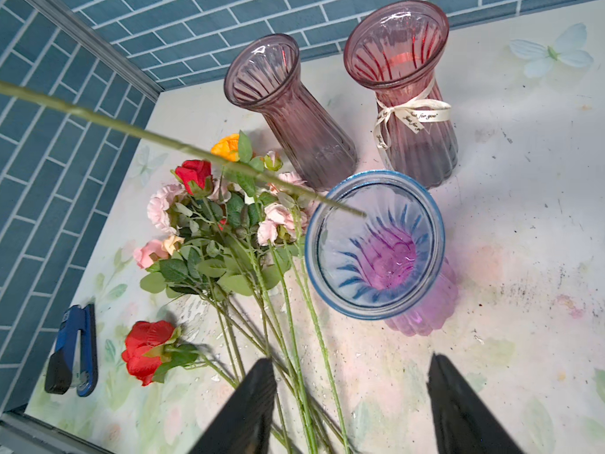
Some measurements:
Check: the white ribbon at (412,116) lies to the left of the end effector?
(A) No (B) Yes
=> (A) No
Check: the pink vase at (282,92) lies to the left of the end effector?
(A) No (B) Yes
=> (B) Yes
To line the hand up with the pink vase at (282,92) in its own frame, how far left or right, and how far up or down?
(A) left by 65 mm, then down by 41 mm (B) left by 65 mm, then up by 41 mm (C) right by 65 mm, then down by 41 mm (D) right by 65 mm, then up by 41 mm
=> (B) left by 65 mm, then up by 41 mm
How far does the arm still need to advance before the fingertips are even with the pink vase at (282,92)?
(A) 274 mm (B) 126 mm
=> (A) 274 mm
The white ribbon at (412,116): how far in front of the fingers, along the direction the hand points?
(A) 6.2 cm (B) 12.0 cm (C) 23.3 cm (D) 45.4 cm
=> (C) 23.3 cm
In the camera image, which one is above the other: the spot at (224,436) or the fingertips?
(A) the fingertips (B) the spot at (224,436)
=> (A) the fingertips
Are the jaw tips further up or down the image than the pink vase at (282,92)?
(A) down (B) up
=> (A) down
